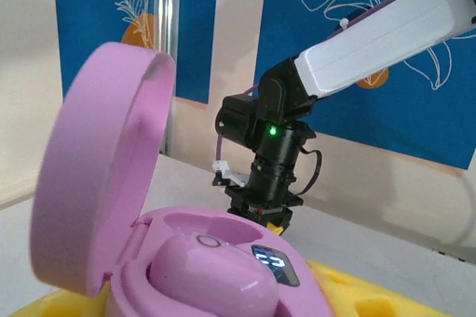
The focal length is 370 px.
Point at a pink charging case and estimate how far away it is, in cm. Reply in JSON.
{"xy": [91, 240], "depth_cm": 5.3}
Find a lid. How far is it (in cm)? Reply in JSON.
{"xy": [102, 151], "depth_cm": 4.9}
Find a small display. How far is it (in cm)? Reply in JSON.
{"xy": [276, 260], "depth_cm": 7.9}
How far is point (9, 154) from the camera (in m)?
0.628
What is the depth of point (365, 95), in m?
0.675
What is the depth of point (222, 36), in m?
0.803
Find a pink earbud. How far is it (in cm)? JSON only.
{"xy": [201, 270], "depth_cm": 6.1}
